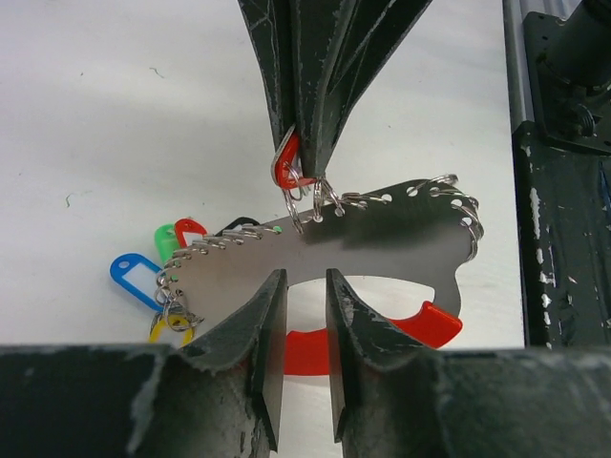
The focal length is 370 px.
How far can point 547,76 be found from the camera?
350mm

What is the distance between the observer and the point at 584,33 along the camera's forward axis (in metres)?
0.32

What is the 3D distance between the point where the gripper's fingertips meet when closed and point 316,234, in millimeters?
20

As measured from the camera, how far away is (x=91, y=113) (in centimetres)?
28.3

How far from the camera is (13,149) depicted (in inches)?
10.19

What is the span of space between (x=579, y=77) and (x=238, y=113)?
1.007 ft

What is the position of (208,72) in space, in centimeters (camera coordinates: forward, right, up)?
(31.9, -8.8, 13.5)

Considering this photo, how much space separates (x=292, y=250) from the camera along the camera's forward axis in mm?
167

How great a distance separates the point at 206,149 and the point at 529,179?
255 millimetres

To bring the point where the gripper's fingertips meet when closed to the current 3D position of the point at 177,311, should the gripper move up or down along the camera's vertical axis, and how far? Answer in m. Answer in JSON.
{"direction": "down", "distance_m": 0.027}

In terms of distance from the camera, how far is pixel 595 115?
1.073 ft

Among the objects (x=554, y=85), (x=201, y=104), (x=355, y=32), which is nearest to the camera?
(x=355, y=32)

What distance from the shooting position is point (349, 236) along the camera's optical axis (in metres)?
0.16

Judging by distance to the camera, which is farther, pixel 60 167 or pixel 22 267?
pixel 60 167

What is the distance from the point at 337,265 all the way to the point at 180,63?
0.26 meters

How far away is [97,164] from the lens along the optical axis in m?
0.26

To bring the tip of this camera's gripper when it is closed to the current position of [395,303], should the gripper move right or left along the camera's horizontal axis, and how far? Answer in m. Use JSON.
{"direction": "right", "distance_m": 0.055}

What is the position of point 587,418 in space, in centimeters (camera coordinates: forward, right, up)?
(3.0, 2.2, -1.5)

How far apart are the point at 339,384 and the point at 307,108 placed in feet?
0.26

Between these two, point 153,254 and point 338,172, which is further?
point 338,172

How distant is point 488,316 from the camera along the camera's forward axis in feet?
0.78

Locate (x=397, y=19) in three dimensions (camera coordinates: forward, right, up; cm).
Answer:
(12.5, 2.9, 7.1)

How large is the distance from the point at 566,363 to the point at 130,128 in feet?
1.00

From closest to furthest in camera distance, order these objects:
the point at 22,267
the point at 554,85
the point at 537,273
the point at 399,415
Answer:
the point at 399,415 < the point at 22,267 < the point at 537,273 < the point at 554,85

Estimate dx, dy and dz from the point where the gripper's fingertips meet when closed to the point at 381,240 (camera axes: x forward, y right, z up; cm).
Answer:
(0.5, 3.1, 1.4)

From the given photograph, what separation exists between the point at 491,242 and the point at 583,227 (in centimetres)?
7.9

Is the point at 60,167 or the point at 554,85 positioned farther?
the point at 554,85
